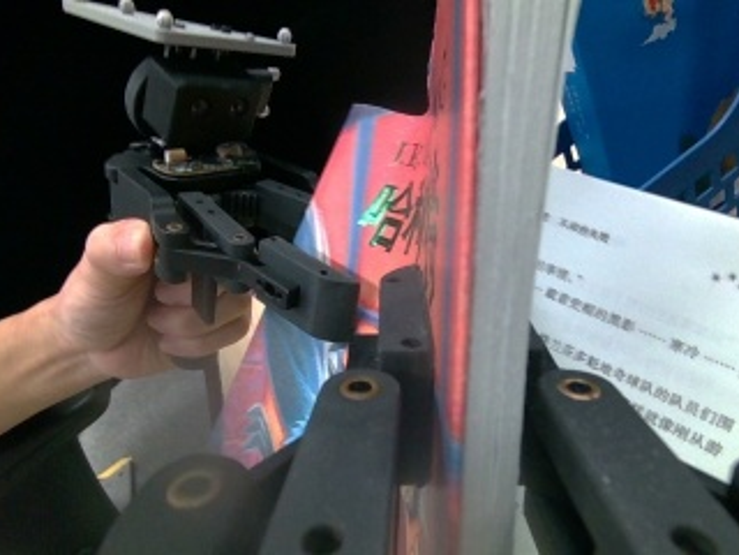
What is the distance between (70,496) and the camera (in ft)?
1.398

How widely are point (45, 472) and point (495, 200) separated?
0.465 m

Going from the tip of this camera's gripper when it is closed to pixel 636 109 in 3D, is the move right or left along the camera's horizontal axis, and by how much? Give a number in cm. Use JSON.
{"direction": "right", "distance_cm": 12.7}

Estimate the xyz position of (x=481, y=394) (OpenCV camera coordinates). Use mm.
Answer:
(15, 16, 67)

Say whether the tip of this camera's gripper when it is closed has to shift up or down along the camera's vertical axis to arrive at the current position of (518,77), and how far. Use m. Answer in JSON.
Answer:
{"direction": "up", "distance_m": 0.030}

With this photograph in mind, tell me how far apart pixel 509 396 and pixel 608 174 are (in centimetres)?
24.6

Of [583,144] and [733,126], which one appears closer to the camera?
[733,126]

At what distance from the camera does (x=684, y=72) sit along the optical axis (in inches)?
10.06

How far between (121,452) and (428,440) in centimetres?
178.3

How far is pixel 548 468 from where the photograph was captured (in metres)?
0.073

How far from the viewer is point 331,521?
0.162 feet

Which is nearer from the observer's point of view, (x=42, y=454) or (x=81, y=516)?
(x=42, y=454)

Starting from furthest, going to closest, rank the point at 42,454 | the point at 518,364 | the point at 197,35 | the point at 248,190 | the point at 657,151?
the point at 42,454
the point at 657,151
the point at 248,190
the point at 197,35
the point at 518,364

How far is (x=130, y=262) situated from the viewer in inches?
7.84

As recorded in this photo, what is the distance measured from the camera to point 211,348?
249mm

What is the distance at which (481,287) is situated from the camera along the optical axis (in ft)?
0.211

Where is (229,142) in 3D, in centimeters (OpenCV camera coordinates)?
(-6.2, -6.0, 22.7)

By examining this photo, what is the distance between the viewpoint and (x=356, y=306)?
165mm

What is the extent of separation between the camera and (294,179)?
0.790 feet

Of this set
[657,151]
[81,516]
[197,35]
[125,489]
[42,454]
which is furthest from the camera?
[125,489]

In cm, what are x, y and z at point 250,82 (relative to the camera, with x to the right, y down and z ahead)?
(-5.0, -8.2, 21.3)

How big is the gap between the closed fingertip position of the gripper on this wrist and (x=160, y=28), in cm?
15.1

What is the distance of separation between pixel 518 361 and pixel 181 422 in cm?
166.3

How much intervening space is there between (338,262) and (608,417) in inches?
5.04

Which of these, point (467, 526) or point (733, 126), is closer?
point (467, 526)

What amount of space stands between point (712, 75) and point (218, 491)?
0.316m

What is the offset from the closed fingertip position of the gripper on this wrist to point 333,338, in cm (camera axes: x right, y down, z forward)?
(-2.6, 1.4, 5.3)
